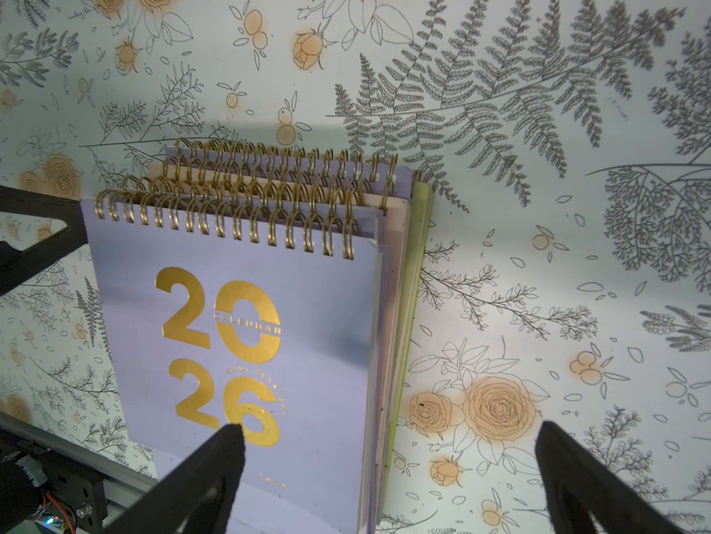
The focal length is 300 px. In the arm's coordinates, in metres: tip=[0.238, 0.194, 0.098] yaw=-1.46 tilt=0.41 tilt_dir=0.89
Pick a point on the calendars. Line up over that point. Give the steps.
Calendars: pixel (239, 346)
Going straight down, the gripper lands at: (429, 333)
Error right in the image ≈ -0.080 m
Error up in the image ≈ 0.009 m (measured in the arm's xy plane; from this camera angle, the point appears below the landing spot)
Image right, in the arm's axes = (cos(yaw), sin(yaw)) = (cos(-1.46), sin(-1.46)) = (0.111, -0.994)
Image up, in the arm's axes = (-sin(yaw), cos(yaw)) = (0.994, 0.111)
Move = error right × image right + error up × image up = -0.080 × (0.111, -0.994) + 0.009 × (0.994, 0.111) = (0.000, 0.081) m
New position = tip + move = (0.238, 0.194) + (0.000, 0.081) = (0.238, 0.275) m
Distance to move = √(0.000² + 0.081²) = 0.081 m
Already lined up (within 0.02 m)? 0.081 ≥ 0.02, so no
